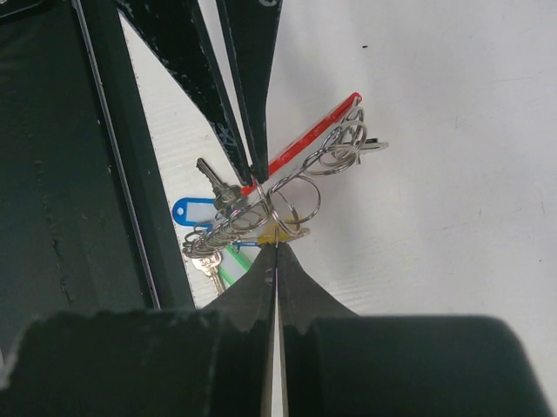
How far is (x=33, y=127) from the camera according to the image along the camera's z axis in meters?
0.272

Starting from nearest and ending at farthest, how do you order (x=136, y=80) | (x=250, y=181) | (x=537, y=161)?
(x=250, y=181), (x=537, y=161), (x=136, y=80)

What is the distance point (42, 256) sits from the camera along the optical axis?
27.0 cm

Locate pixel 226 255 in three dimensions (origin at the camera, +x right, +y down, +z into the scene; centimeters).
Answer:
(-4.1, 3.3, 26.1)

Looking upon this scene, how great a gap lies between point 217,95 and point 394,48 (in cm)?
19.6

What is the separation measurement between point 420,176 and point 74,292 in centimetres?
28.3

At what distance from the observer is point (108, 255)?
0.267m

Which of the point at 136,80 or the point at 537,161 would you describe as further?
the point at 136,80

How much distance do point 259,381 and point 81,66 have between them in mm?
304

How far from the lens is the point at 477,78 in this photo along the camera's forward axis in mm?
246

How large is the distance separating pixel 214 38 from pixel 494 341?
0.279 m

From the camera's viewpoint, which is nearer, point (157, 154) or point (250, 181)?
point (250, 181)

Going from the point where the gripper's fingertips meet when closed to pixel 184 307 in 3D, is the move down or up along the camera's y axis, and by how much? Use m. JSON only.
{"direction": "down", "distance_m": 0.056}

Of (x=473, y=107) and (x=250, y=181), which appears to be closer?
(x=250, y=181)

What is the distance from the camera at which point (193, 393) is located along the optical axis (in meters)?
0.029

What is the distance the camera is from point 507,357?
3.1 cm

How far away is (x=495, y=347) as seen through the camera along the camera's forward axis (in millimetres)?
31

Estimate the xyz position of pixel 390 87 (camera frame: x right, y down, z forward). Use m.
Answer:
(0.082, -0.094, 0.251)

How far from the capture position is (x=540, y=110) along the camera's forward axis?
0.242m

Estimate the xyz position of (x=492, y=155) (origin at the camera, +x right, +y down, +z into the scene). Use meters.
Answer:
(0.155, -0.042, 0.245)

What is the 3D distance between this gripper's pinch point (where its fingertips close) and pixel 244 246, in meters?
0.114

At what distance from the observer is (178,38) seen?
0.093m

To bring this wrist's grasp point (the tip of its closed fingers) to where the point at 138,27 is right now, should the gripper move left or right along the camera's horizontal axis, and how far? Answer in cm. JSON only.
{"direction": "left", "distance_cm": 3.5}

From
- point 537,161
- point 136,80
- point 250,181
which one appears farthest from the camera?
point 136,80

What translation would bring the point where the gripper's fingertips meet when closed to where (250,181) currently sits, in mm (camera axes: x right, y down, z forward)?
(-11, -31, -4)

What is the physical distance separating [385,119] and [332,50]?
0.066 meters

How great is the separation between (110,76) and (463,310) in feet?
1.072
